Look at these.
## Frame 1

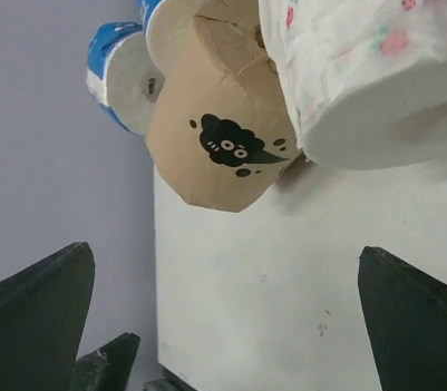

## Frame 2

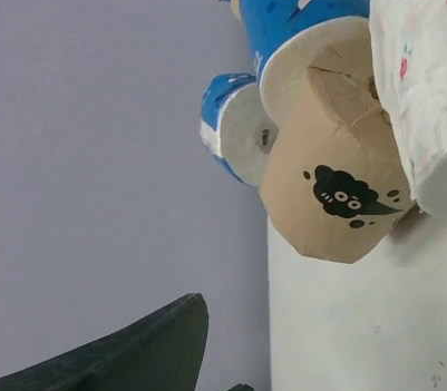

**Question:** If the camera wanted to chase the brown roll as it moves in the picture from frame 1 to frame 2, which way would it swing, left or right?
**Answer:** right

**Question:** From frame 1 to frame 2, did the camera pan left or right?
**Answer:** left

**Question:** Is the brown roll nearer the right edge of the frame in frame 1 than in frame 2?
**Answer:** no

